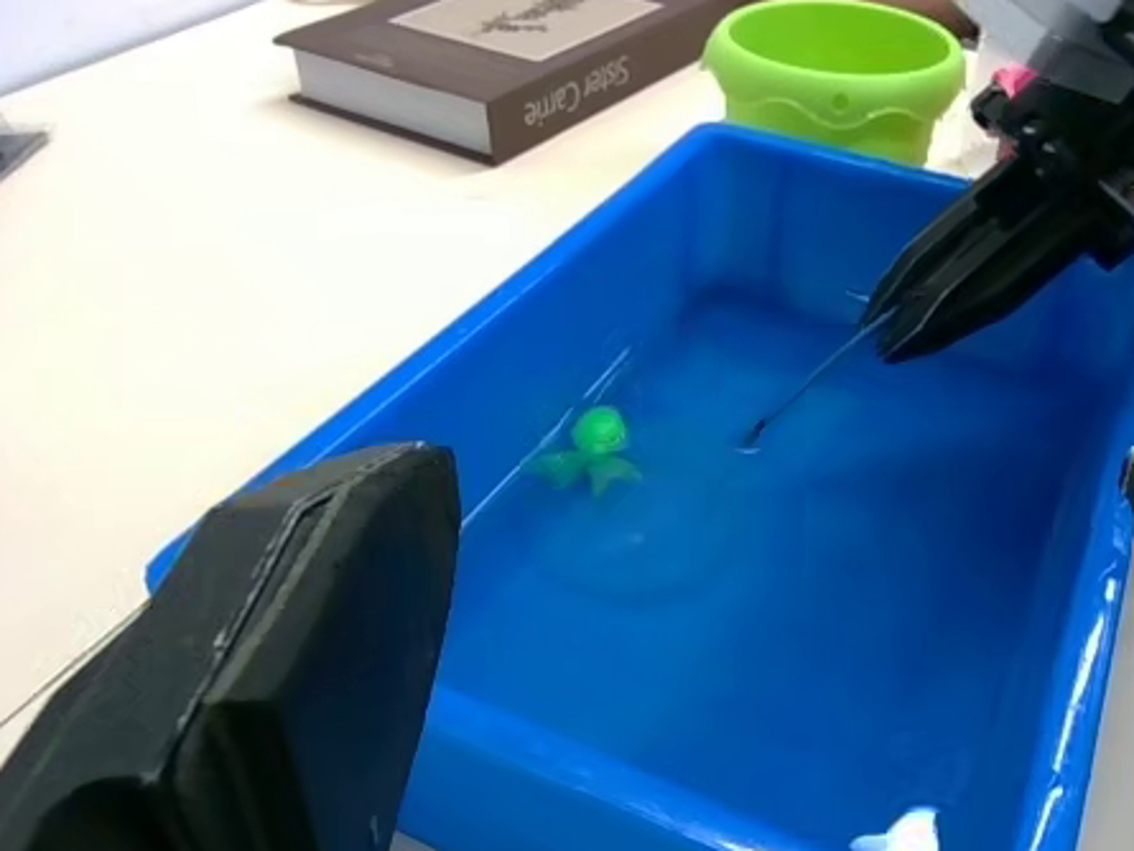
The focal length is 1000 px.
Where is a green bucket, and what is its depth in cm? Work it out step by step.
Pixel: (806, 82)
Edges: (709, 40), (955, 98)
Apparent span = √((955 − 709)² + (98 − 40)²) = 253 px
Real span ≈ 10.4 cm
Distance = focal length × real span ÷ apparent span = 1000 × 10.4 ÷ 253 = 41.1 cm
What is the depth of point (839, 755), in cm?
25.0
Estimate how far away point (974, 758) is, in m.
0.249
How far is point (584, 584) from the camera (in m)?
0.292
